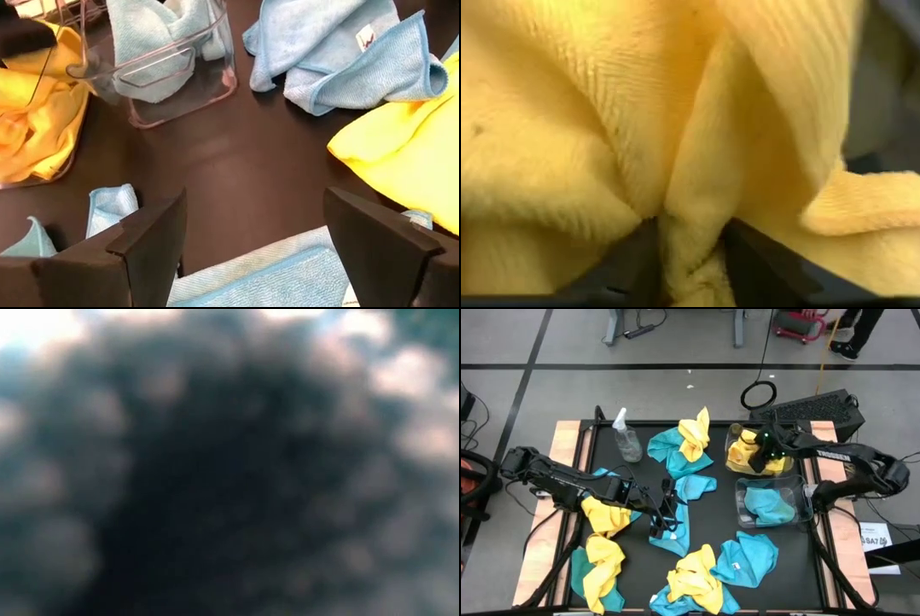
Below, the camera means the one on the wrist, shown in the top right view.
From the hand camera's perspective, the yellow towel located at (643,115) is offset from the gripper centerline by 39 mm up.
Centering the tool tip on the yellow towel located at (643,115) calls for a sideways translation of 17 mm left.
